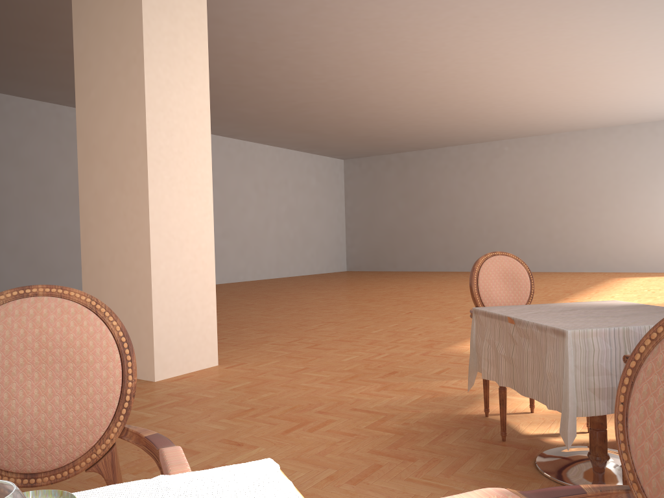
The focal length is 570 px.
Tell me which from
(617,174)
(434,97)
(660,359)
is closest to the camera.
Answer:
(660,359)

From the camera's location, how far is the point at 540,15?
7.74 meters

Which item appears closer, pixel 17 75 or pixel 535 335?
pixel 535 335

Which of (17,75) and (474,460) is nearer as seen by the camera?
(474,460)

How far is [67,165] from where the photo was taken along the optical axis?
11.9 meters

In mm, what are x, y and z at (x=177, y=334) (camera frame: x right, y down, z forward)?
(-1212, 618, 4506)

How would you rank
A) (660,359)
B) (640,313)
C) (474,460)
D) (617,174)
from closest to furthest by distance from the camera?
(660,359), (640,313), (474,460), (617,174)

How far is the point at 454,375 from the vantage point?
4.26 meters

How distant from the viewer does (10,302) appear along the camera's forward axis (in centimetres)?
119

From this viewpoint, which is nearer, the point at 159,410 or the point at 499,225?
the point at 159,410

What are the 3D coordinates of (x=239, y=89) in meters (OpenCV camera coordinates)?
(-1.77, -3.19, 11.02)

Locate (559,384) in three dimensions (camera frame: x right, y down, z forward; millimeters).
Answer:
(817, 463, 2068)

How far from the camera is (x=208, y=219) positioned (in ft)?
15.7

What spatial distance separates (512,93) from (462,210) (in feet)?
21.8

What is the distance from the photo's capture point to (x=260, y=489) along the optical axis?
0.77m

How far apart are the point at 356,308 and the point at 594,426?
6.44 meters

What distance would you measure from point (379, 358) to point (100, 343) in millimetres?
3929

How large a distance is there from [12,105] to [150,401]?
9541mm

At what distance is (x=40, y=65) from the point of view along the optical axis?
9.28m

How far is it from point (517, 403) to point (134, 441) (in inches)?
110

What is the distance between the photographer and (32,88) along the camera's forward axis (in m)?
10.6

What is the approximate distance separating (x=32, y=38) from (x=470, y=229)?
13.4m

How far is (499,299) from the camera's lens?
10.7 ft
